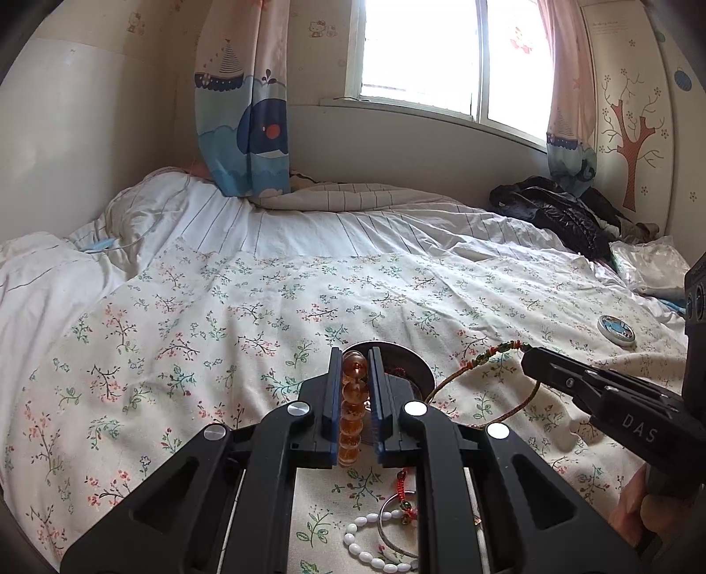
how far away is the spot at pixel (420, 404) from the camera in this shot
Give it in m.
Its depth is about 0.081 m.

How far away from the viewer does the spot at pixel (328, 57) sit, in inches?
Close to 32.9 in.

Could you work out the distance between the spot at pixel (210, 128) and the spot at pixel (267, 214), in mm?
About 390 mm, straight-line.

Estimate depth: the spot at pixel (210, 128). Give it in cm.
Depth: 72.0 cm.

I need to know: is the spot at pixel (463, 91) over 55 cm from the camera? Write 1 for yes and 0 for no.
1

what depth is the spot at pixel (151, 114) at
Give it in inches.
About 26.9 in.

